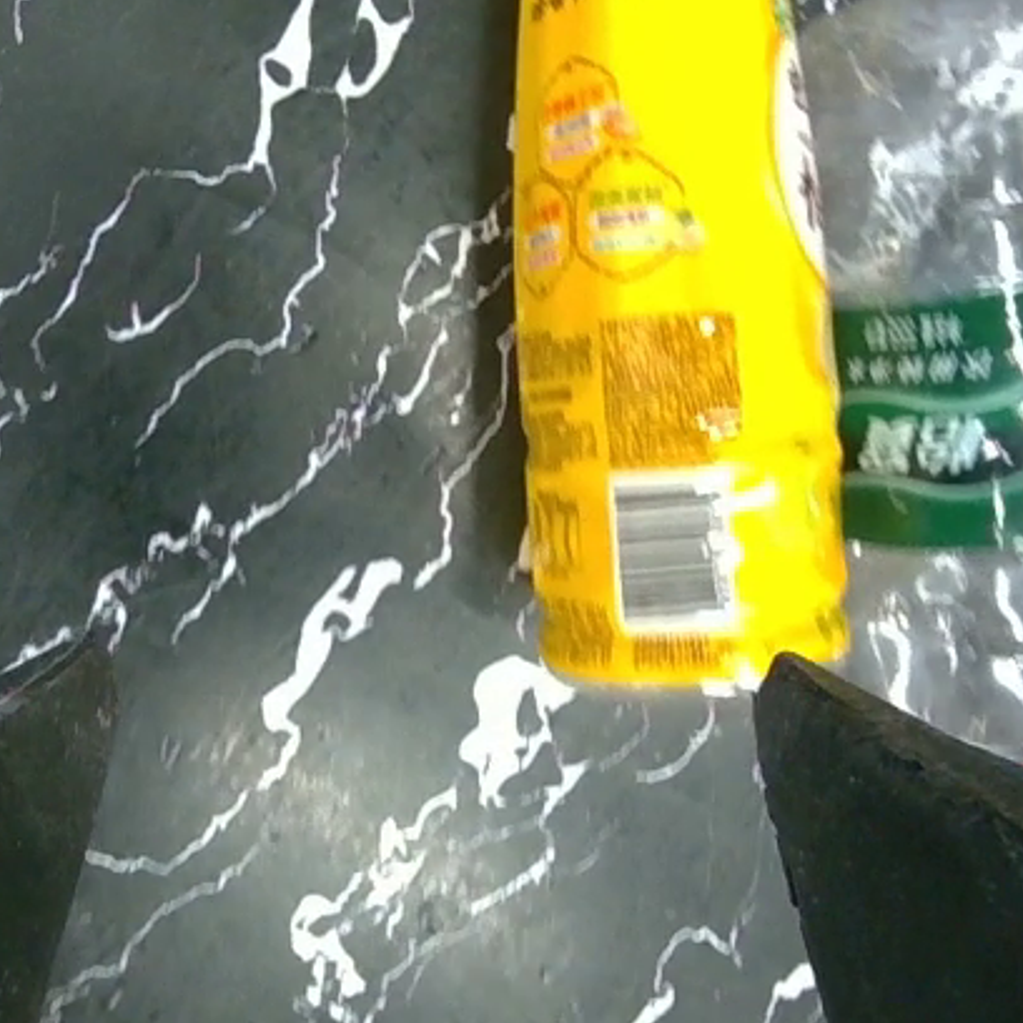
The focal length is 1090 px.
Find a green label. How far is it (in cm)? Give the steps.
Pixel: (976, 377)
Edges: (972, 300), (984, 548)
Span in pixels = √((984 - 972)² + (548 - 300)²) = 248 px
Real span ≈ 5.2 cm
Distance from the camera = focal length · real span / span in pixels = 1090 · 5.2 / 248 = 22.9 cm
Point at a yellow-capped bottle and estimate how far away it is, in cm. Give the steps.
Pixel: (673, 327)
Edges: (519, 307), (822, 293)
Span in pixels = √((822 - 519)² + (307 - 293)²) = 303 px
Real span ≈ 5.9 cm
Distance from the camera = focal length · real span / span in pixels = 1090 · 5.9 / 303 = 21.2 cm
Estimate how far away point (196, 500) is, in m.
0.260
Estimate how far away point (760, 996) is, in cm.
31.2
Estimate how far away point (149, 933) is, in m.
0.280
